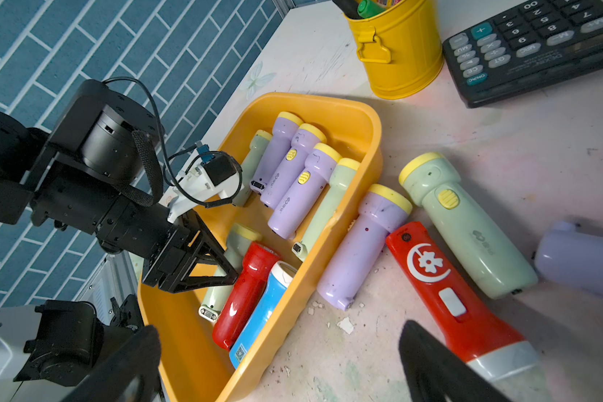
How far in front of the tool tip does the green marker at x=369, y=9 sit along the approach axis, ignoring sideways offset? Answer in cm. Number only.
24.1

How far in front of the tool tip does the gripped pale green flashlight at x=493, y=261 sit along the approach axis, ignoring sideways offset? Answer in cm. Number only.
8.1

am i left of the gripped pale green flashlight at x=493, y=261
Yes

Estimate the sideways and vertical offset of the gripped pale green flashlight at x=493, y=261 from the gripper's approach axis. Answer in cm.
16.3 to the right / 3.6 down

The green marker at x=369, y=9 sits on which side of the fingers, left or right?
right

